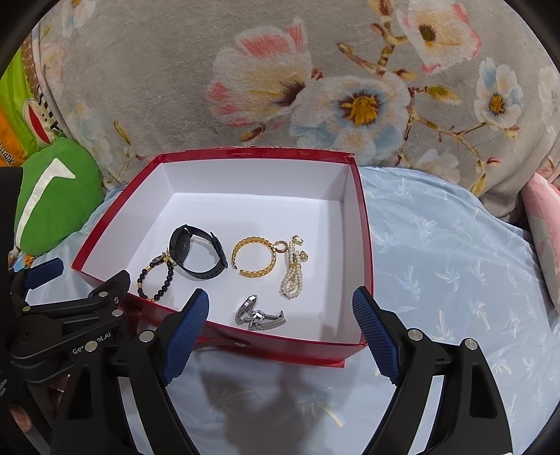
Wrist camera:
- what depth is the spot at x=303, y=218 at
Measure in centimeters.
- about 32.1 cm
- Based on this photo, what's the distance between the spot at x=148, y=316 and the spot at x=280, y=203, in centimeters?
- about 25.0 cm
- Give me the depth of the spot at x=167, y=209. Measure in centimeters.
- about 35.7 cm
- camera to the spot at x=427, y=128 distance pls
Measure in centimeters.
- about 30.4 cm
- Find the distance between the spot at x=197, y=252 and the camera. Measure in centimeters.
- about 28.9 cm
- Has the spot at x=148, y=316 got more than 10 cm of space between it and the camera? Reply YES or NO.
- YES
